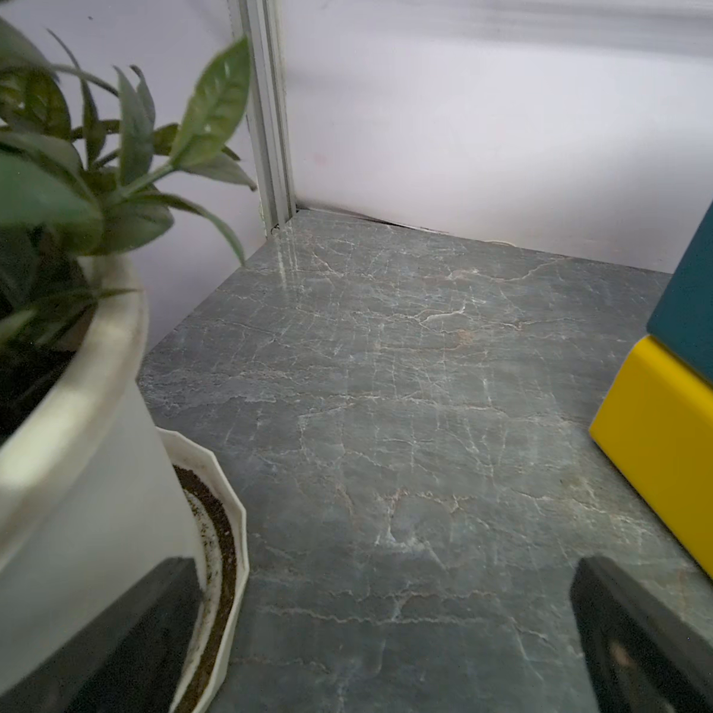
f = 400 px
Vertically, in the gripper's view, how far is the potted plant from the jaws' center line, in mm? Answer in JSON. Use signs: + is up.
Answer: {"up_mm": 67}
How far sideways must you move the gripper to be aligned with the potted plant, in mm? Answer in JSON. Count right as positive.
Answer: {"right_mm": -77}
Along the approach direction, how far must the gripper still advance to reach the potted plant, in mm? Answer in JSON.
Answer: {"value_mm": 20}
